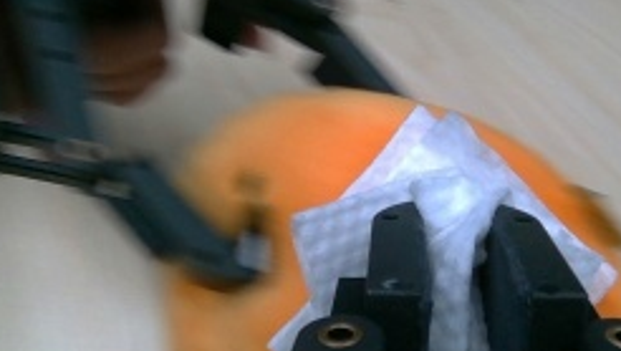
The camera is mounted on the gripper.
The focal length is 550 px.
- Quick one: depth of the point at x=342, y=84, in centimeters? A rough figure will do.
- 17 centimeters
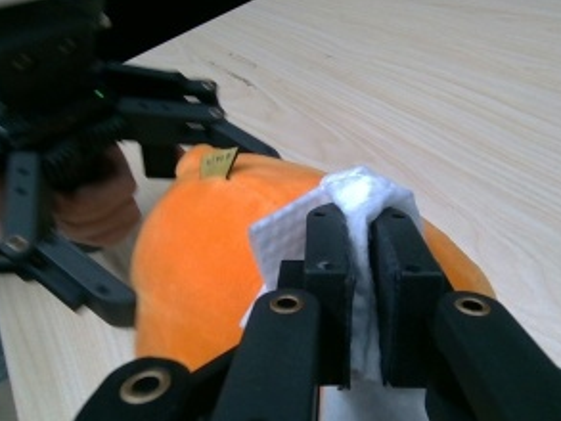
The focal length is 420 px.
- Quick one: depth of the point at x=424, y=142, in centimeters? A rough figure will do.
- 29 centimeters
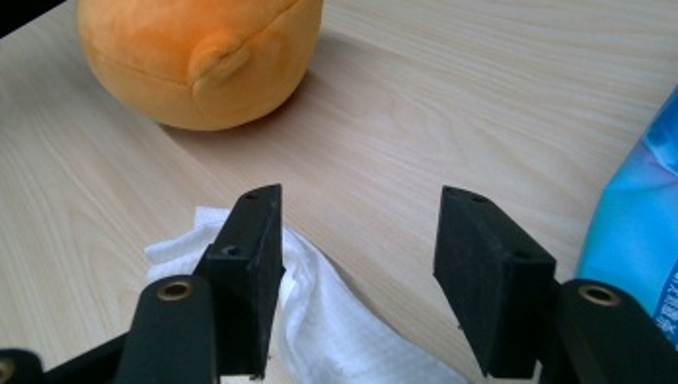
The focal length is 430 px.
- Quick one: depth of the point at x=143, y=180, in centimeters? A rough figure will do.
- 26 centimeters
